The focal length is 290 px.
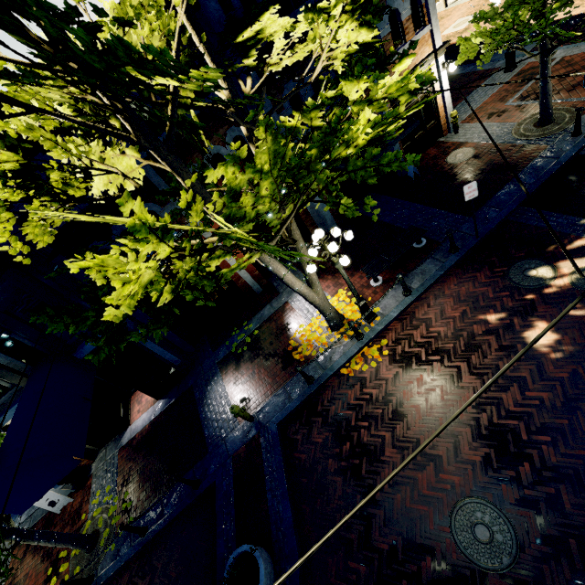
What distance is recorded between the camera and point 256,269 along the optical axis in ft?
42.1

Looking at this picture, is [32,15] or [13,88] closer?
[32,15]

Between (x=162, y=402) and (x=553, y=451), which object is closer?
(x=553, y=451)

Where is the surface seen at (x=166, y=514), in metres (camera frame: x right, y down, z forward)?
(-3.66, 6.45, 8.52)

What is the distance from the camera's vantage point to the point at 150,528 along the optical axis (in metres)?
8.49

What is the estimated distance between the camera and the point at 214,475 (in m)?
8.48

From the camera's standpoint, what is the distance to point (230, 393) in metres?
10.2

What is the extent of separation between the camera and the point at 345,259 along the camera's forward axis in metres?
6.75

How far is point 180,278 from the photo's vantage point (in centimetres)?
435

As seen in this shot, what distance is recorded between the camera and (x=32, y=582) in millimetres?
9500

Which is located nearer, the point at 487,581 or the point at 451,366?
the point at 487,581

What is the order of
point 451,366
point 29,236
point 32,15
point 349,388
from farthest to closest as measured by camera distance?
point 349,388
point 451,366
point 29,236
point 32,15

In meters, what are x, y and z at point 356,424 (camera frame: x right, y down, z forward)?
(1.63, 3.39, 7.50)

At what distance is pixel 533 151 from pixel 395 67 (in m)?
7.92

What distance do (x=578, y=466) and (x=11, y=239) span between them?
1020 cm

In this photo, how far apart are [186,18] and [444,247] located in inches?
342

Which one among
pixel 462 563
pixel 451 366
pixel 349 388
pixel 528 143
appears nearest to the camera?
pixel 462 563

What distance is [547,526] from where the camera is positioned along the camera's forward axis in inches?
192

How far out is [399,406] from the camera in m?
7.23

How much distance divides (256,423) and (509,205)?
1033cm

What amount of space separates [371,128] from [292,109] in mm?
6983

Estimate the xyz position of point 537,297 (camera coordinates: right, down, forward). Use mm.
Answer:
(6002, 123, 7180)

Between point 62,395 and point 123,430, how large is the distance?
466 cm
